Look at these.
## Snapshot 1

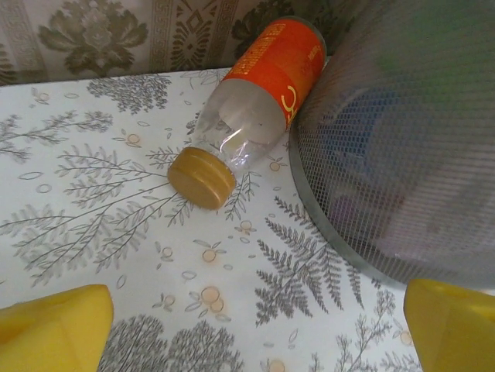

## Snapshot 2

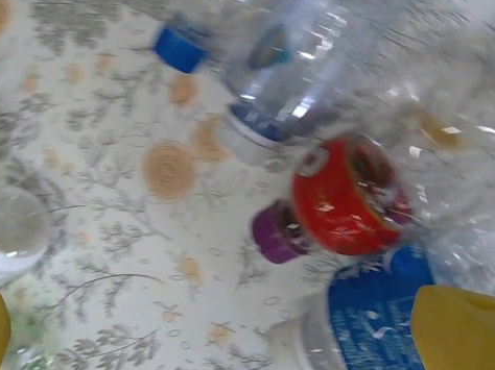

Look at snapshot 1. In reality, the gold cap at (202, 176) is 3.8 centimetres wide.
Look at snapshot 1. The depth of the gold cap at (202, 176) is 17.2 centimetres.
